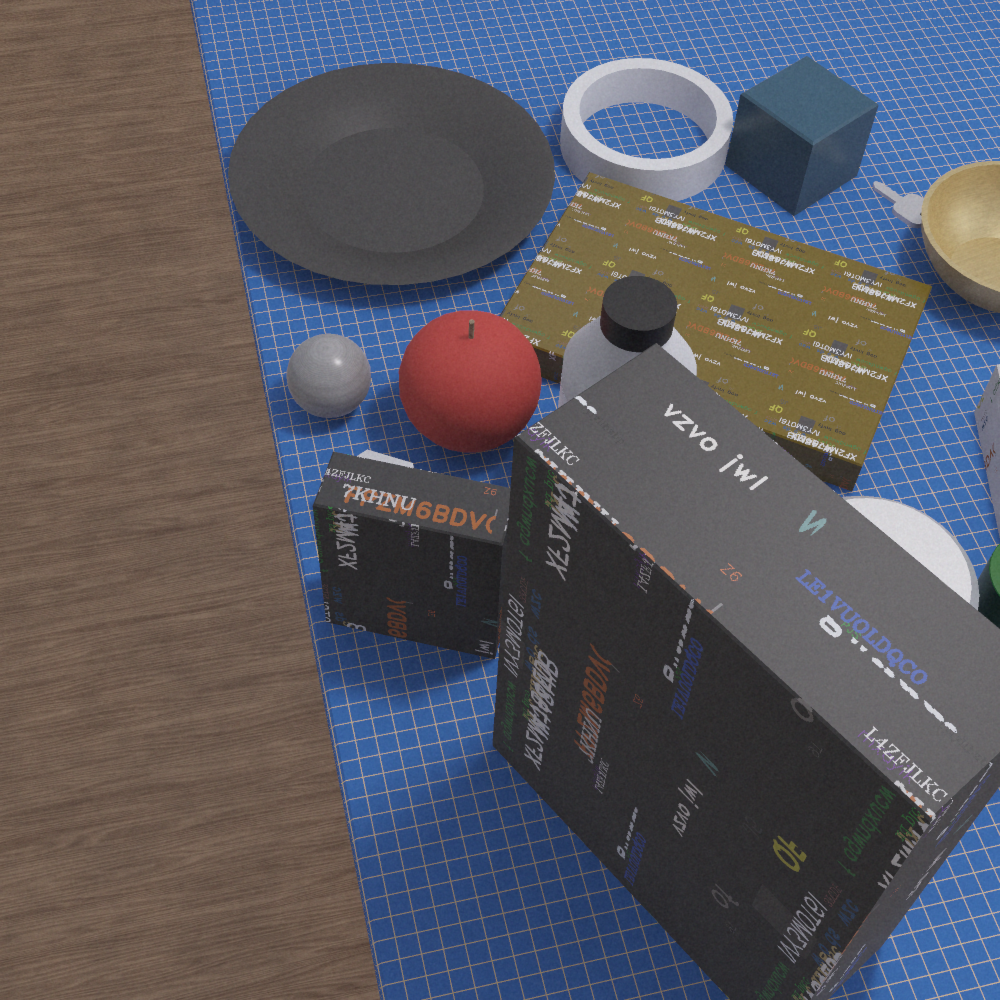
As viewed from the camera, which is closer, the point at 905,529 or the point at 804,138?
the point at 905,529

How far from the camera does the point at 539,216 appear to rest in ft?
2.50

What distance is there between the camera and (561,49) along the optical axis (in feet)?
2.87

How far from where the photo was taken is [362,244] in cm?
76.8

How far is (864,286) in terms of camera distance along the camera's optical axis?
74.0cm

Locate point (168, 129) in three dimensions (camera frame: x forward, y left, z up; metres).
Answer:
(2.208, 0.500, 0.558)

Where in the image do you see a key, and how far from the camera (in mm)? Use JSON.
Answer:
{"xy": [902, 205], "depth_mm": 802}

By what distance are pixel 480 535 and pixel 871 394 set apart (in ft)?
0.78

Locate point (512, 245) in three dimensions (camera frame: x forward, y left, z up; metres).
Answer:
(0.751, -0.006, 0.130)

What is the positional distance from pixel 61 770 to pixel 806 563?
4.390 ft

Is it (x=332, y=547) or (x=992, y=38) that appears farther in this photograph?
(x=992, y=38)

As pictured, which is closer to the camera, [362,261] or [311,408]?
[311,408]

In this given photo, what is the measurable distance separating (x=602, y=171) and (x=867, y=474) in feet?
0.74

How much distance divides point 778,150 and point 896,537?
0.31 m

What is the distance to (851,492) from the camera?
690mm

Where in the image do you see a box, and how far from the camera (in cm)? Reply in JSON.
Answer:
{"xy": [735, 683], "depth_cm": 41.3}

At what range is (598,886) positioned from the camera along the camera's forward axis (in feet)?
1.88

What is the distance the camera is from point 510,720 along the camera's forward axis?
22.56 inches

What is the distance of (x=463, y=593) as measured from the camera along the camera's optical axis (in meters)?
0.59
